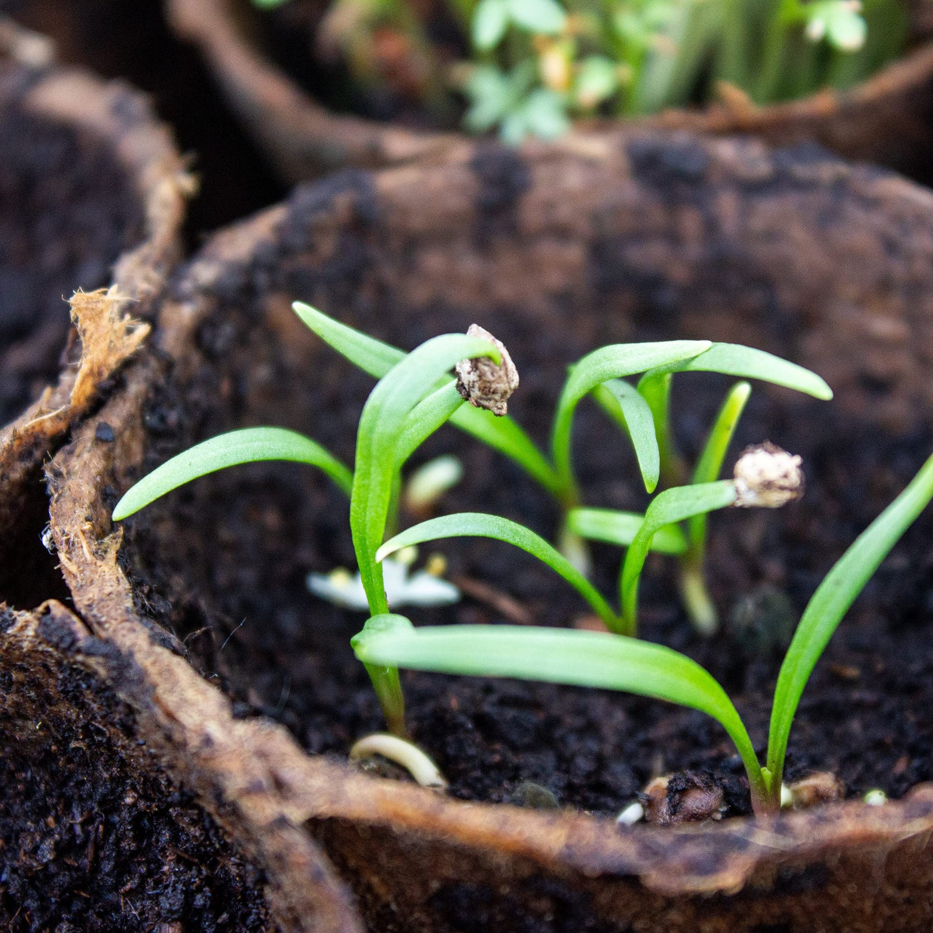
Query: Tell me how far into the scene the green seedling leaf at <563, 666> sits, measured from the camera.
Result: 10.5 centimeters
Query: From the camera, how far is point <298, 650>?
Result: 15.2 centimeters
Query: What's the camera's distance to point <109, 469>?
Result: 13.2 centimeters
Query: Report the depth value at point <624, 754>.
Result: 14.0 centimeters
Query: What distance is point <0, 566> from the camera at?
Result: 13.5 centimeters
